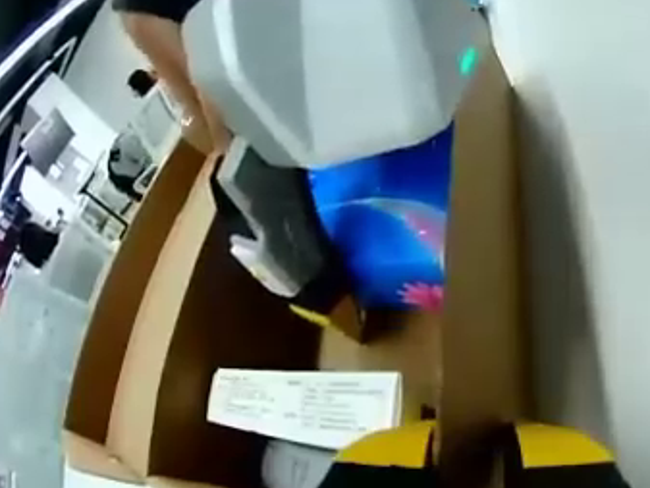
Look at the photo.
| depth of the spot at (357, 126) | 0.112 m |
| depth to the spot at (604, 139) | 0.183 m |
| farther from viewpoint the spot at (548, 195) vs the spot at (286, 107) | The spot at (548, 195) |
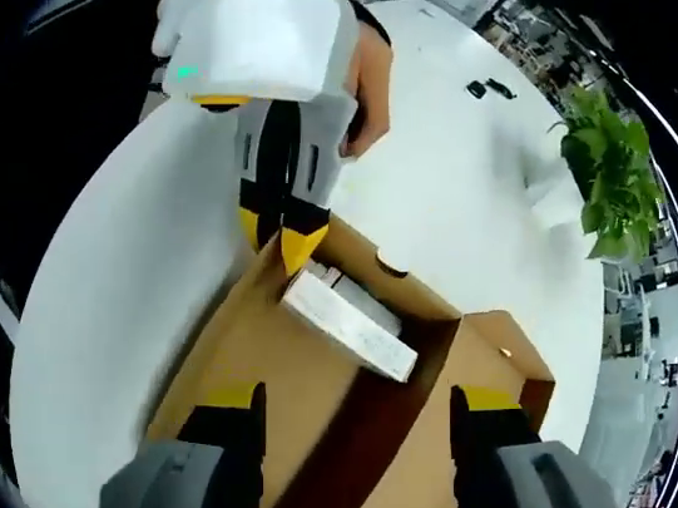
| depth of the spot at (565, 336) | 0.401 m |
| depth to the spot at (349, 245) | 0.199 m |
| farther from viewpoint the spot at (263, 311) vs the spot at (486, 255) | The spot at (486, 255) |
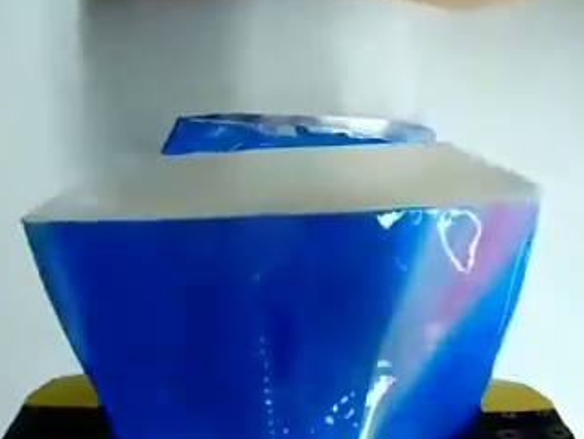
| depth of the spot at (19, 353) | 0.230 m |
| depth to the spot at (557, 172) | 0.189 m |
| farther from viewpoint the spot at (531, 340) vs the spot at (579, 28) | The spot at (531, 340) |
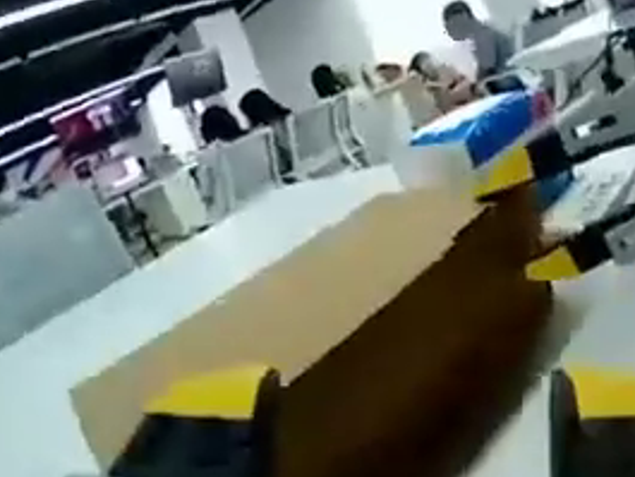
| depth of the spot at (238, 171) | 2.638 m |
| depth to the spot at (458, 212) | 0.299 m |
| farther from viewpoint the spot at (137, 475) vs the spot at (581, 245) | The spot at (581, 245) |
